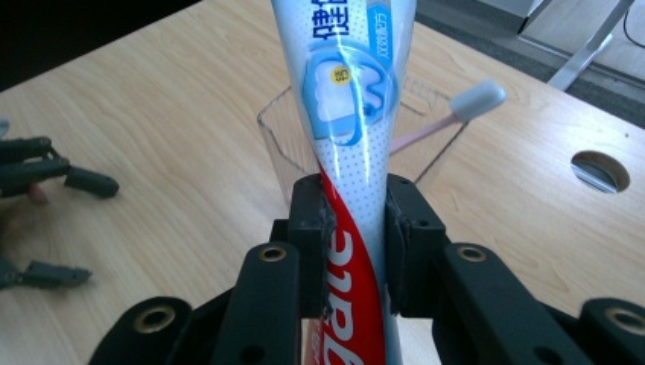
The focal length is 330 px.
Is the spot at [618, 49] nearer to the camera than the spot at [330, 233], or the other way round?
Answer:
The spot at [330, 233]
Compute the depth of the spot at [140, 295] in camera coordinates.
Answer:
About 0.262 metres
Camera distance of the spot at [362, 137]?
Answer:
About 0.086 metres
